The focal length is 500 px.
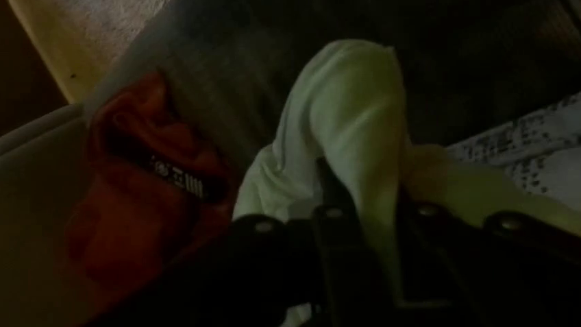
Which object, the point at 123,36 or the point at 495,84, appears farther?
the point at 123,36

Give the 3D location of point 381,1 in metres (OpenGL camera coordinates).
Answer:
(0.091, 0.162, -0.497)

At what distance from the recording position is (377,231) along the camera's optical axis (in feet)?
0.456

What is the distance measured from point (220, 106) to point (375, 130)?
0.567 meters

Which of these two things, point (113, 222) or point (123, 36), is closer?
point (113, 222)

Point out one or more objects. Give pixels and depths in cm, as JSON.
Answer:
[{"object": "white pillow", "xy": [353, 89], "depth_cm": 17.3}, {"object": "red cloth", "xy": [138, 201], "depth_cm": 81.2}]

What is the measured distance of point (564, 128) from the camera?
0.409m

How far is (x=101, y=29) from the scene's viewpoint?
1.566 m

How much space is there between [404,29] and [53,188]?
0.741 m

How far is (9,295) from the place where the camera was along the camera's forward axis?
969 millimetres

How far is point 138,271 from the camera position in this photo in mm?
814

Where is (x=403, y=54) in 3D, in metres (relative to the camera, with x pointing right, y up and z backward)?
(0.115, 0.112, -0.516)

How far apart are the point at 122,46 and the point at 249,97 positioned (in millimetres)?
1032

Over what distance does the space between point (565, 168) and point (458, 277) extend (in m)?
0.315

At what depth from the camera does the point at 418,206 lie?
0.134 meters

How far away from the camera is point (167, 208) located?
31.47 inches

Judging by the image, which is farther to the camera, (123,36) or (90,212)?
(123,36)

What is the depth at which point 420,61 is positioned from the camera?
0.509 meters
